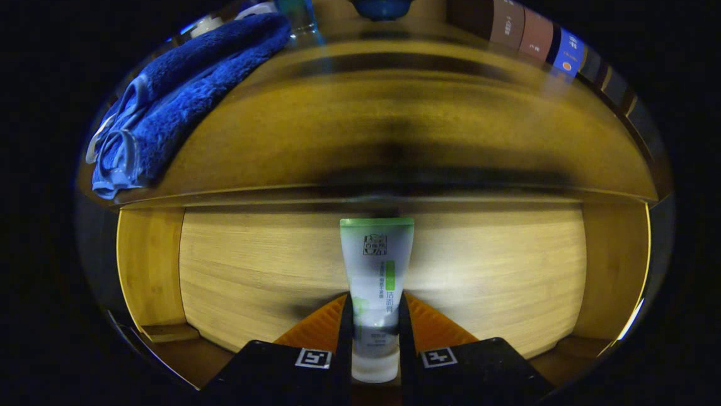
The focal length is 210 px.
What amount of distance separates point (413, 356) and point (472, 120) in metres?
0.11

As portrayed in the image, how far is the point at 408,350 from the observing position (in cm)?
6.5

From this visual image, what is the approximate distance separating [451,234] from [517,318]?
0.11m

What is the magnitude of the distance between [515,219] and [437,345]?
0.13 m

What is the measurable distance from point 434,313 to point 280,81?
17.1cm

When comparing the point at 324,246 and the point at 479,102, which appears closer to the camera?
the point at 479,102

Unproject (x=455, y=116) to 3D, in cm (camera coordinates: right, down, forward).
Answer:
(3.2, -3.5, 6.0)

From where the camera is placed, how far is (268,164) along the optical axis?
0.07m

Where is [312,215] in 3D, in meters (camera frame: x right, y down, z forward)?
(-0.038, 0.011, 0.159)

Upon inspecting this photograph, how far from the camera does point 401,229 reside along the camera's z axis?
10.8 cm

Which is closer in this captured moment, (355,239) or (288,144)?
(288,144)

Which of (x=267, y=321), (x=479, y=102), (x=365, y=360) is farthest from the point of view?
(x=267, y=321)

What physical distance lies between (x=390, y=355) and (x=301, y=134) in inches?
6.46

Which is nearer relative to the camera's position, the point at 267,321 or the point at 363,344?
the point at 363,344

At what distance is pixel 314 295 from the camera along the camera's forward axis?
0.14m

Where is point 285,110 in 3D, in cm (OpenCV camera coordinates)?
(-3.1, -4.3, 7.1)

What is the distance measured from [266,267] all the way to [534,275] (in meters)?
0.23

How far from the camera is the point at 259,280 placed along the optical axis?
0.15m

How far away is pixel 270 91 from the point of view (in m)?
0.08

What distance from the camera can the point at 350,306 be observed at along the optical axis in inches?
4.80

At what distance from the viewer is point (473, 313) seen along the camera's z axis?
120 millimetres

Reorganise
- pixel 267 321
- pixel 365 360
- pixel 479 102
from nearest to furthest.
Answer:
pixel 479 102 < pixel 365 360 < pixel 267 321

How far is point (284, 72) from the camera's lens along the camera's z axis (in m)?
0.09
